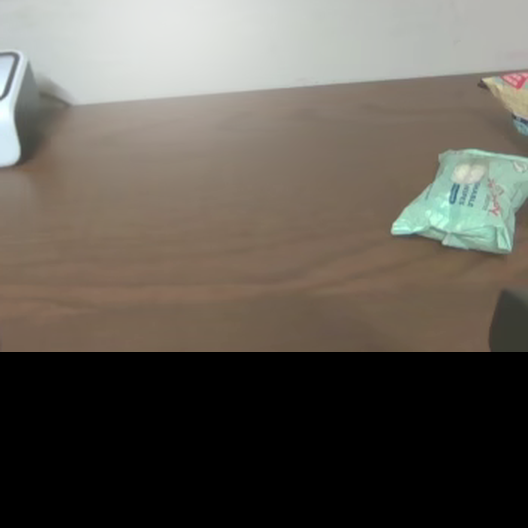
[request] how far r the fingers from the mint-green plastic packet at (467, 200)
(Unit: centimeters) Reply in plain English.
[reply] Distance from the fingertips to the mint-green plastic packet at (467, 200): 31.1 centimetres.
